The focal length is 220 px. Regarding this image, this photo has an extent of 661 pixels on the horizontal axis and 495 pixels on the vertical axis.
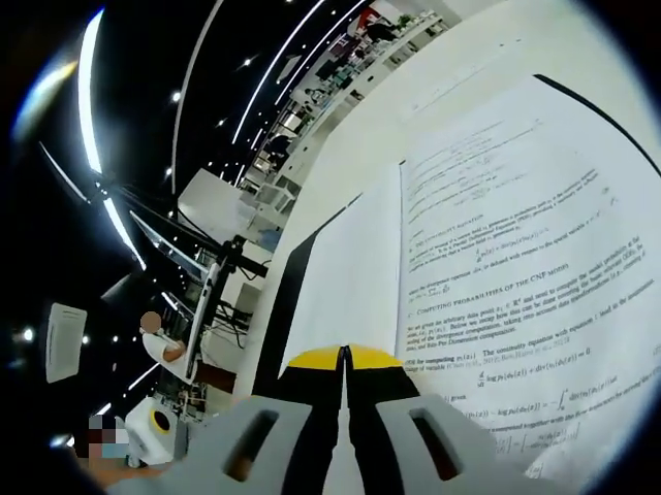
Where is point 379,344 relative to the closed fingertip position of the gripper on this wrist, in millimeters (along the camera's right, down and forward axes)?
(22, -2, 4)

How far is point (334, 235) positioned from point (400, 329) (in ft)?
0.60

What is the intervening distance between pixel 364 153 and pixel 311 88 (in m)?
5.78

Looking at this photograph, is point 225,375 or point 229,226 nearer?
point 225,375

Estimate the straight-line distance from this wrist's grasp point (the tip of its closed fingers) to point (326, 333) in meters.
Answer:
0.07

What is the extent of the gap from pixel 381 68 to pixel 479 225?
7.187 feet

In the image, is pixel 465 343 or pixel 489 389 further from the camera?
pixel 465 343

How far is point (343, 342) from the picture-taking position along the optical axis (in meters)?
0.16

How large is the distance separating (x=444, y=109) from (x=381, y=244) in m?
0.20

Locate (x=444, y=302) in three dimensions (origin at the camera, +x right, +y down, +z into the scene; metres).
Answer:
(0.056, 0.027, 0.104)

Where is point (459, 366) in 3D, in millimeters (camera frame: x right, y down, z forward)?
(55, 52, 79)

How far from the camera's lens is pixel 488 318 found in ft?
0.26

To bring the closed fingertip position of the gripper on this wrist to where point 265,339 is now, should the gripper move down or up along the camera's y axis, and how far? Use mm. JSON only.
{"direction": "down", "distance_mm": 87}

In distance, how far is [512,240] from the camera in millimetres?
83

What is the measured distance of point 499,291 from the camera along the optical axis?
80 mm

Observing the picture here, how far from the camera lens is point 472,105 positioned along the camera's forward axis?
6.36 inches

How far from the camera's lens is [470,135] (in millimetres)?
138

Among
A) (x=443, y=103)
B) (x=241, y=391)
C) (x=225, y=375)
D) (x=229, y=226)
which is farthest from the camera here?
(x=229, y=226)

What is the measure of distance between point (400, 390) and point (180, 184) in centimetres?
502.3

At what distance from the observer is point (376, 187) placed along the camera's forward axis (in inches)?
9.60

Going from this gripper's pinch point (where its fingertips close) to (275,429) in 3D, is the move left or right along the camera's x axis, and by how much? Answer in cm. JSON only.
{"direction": "left", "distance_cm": 2.2}

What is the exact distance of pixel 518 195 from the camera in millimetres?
87

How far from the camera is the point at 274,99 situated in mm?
4439

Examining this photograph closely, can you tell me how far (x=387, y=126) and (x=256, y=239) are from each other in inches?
157.53

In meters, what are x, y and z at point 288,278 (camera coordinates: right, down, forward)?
(-0.088, 0.047, 0.373)

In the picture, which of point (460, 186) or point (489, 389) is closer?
point (489, 389)

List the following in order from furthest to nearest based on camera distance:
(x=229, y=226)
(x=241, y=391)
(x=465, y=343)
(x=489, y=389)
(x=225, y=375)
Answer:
(x=229, y=226) > (x=225, y=375) > (x=241, y=391) > (x=465, y=343) > (x=489, y=389)
